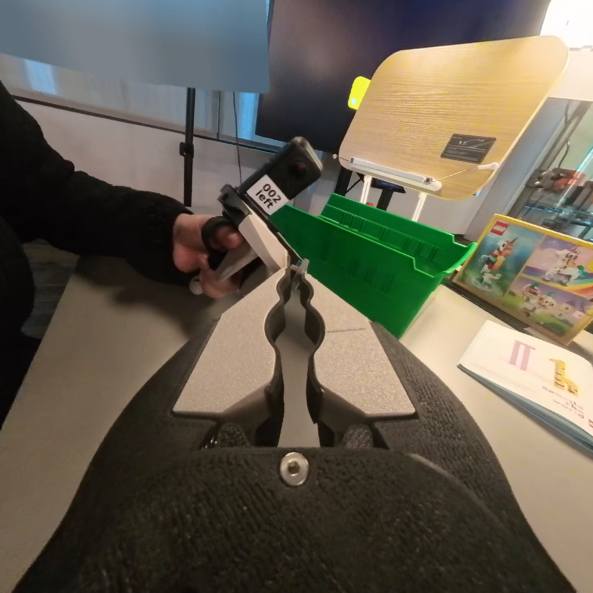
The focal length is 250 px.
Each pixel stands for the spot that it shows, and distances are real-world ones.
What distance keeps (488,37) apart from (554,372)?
206.1 cm

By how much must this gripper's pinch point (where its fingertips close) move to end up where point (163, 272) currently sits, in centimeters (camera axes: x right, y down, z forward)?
(-15.7, -1.5, 14.1)

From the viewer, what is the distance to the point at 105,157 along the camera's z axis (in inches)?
83.32

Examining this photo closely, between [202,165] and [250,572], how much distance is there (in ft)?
9.488

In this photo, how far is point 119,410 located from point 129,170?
9.015 feet

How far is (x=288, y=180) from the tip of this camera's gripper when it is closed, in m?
0.157

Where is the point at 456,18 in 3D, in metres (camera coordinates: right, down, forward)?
(0.826, -1.442, 1.289)

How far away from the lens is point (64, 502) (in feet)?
0.418

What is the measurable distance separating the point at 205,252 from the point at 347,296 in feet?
0.607

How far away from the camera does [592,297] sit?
35.3cm

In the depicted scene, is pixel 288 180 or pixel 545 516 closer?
pixel 545 516

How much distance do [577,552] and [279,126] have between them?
1.545 meters

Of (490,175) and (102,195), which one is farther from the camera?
(490,175)

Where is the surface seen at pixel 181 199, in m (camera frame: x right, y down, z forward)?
(-1.163, -0.976, 2.508)

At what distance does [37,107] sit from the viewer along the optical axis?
1.825 metres

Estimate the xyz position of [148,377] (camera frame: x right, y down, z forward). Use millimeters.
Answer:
(-116, 64, 196)

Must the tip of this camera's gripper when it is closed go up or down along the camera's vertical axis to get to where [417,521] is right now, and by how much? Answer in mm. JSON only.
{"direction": "down", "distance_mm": 53}

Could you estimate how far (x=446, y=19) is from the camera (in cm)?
127.5

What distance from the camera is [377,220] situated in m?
0.471

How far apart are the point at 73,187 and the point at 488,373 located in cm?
50.9

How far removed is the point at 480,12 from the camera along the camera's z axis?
1313 millimetres

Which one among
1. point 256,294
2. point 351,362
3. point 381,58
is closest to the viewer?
point 351,362

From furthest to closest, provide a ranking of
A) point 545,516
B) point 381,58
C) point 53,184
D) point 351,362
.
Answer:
point 381,58 → point 53,184 → point 545,516 → point 351,362

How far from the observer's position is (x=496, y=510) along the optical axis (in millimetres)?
47

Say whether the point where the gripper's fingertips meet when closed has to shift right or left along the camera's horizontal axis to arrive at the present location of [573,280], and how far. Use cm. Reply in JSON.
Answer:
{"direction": "right", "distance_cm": 40.9}

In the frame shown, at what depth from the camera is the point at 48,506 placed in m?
0.125
